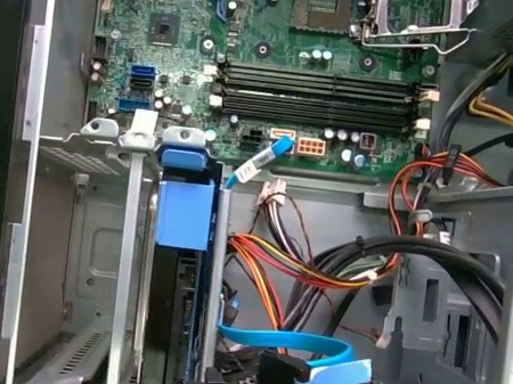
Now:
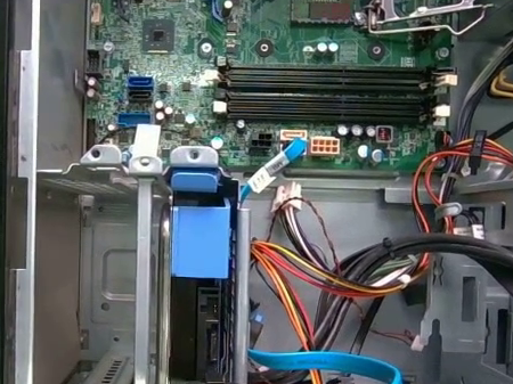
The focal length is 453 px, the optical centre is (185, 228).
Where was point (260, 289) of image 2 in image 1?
[238, 278]
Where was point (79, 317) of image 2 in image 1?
[64, 289]
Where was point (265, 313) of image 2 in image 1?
[241, 300]
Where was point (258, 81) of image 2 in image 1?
[254, 80]
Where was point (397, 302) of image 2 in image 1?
[367, 301]
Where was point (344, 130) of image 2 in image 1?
[331, 134]
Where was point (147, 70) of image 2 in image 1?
[150, 60]
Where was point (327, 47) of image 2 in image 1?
[322, 54]
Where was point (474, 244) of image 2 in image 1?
[439, 247]
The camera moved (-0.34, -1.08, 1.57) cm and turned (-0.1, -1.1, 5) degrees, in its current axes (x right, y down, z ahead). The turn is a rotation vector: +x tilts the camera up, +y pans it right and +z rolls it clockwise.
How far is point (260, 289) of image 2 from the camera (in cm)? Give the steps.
Same point in image 1: (238, 278)
Lens distortion: small
Corrected for the turn = (238, 278) rotated by (0.1, 1.1, -5) degrees = (251, 272)
Shift in y = 272 - 289 = -17 px
Pixels from centre = 272 - 228 = 44 px
Depth = (focal length × move down - pixels from centre × move ahead) / shift = (453 × (-1.08) - 44 × 1.57) / (-17) = (-489.24 - 69.08) / (-17) = -558.32 / (-17) = 32.8 cm
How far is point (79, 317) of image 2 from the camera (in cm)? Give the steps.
Same point in image 1: (64, 289)
Lens distortion: small
Corrected for the turn = (64, 289) rotated by (0.1, 1.1, -5) degrees = (79, 298)
Shift in y = 298 - 317 = -19 px
Pixels from centre = 298 - 228 = 70 px
Depth = (focal length × move down - pixels from centre × move ahead) / shift = (453 × (-1.08) - 70 × 1.57) / (-19) = (-489.24 - 109.9) / (-19) = -599.14 / (-19) = 31.5 cm
